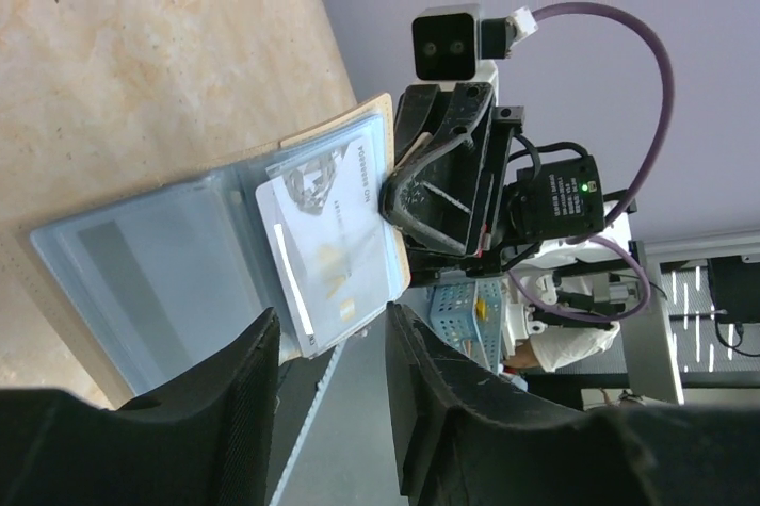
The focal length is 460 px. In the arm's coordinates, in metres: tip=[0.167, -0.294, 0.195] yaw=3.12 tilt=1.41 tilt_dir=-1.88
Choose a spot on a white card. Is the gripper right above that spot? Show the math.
White card: pixel (327, 245)
Spot straight below the gripper: (177, 336)
Gap right in the image ≈ 0.022 m
Gap up in the image ≈ 0.035 m
Image right, in the arm's axes = (cos(yaw), sin(yaw)) = (cos(3.12), sin(3.12)) = (-1.000, 0.022)
Image up, in the arm's axes = (-sin(yaw), cos(yaw)) = (-0.022, -1.000)
Move = gap right × image right + gap up × image up = 0.022 × (-1.000, 0.022) + 0.035 × (-0.022, -1.000) = (-0.023, -0.035) m
Target = tip + move = (0.167, -0.294) + (-0.023, -0.035) = (0.144, -0.329) m
Distance to move = √((-0.023)² + (-0.035)²) = 0.042 m
Lined up (within 0.02 m)? 0.042 ≥ 0.02, so no
